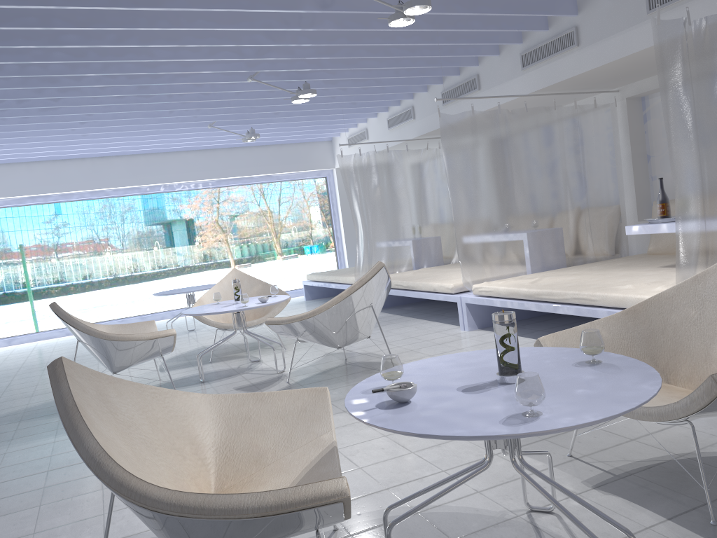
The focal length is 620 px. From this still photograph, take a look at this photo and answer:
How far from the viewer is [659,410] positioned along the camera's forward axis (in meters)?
1.92

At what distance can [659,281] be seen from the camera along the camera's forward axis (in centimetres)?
394

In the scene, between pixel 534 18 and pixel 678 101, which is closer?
pixel 678 101

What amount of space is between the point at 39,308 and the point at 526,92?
838cm

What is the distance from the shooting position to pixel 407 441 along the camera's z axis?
9.31 feet

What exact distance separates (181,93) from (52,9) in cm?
203

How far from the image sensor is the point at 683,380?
2.34 m

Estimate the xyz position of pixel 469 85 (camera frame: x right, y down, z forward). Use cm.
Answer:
(115, -191, 644)

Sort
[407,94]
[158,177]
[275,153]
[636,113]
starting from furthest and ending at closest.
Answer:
[275,153], [158,177], [407,94], [636,113]

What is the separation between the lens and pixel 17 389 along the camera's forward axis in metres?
5.29

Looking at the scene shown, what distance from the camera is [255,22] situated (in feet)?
14.2

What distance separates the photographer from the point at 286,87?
20.4 feet

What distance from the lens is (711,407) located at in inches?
70.3

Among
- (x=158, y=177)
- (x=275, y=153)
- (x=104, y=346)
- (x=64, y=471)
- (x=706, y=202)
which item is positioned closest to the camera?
(x=64, y=471)

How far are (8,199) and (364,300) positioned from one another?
21.8 ft

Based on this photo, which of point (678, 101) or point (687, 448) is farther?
point (678, 101)

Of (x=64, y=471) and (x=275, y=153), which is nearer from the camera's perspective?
(x=64, y=471)

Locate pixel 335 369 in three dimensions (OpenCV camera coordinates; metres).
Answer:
(-0.17, 0.73, 4.49)

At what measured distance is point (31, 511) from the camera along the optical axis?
2590mm

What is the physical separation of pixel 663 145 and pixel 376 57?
111 inches

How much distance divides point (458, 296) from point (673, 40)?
2.67 meters

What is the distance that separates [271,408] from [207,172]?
25.6 feet

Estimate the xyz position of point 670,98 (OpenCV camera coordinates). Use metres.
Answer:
(1.63, -0.89, 3.25)
